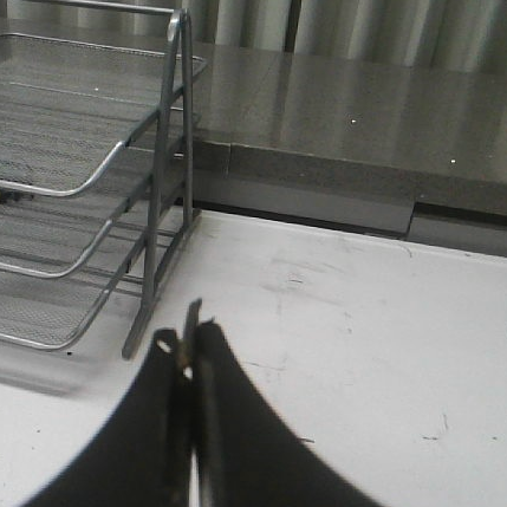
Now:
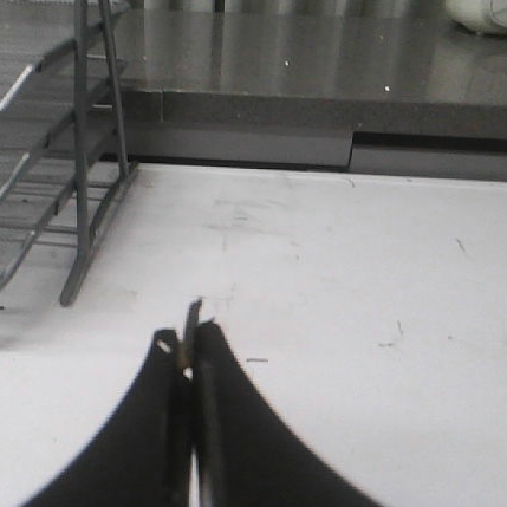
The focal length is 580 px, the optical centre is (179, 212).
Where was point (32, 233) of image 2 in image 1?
[105, 291]
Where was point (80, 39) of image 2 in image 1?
[164, 109]
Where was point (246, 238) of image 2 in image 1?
[300, 303]
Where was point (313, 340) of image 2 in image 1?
[360, 425]
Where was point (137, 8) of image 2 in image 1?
[209, 42]
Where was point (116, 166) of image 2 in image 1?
[180, 211]
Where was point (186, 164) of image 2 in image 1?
[245, 214]
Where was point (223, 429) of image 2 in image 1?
on the gripper
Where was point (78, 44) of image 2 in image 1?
[162, 113]
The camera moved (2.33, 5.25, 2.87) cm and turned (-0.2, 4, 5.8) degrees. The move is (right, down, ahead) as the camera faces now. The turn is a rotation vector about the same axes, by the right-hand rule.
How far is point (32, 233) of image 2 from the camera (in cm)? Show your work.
Same point in image 1: (105, 291)
Lens distortion: small
With the camera's turn undone = (105, 291) rotated by (0.2, -4, -5.8) degrees = (72, 299)
Disparity in y = 299 − 233 = 66 px
Pixels from centre = 299 − 212 = 87 px
Depth = (focal length × move down − pixels from centre × move ahead) ÷ disparity = (580 × 5.25 − 87 × 2.87) ÷ 66 = (3045 − 249.69) ÷ 66 = 2795.31 ÷ 66 = 42.4 cm
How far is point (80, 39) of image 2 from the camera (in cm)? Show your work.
Same point in image 1: (164, 109)
Lens distortion: small
With the camera's turn undone = (164, 109) rotated by (0.2, -4, -5.8) degrees = (113, 111)
Disparity in y = 111 − 39 = 72 px
Pixels from centre = 111 − 212 = -101 px
Depth = (focal length × move down − pixels from centre × move ahead) ÷ disparity = (580 × 5.25 − (-101) × 2.87) ÷ 72 = (3045 − (-289.87)) ÷ 72 = 3334.87 ÷ 72 = 46.3 cm
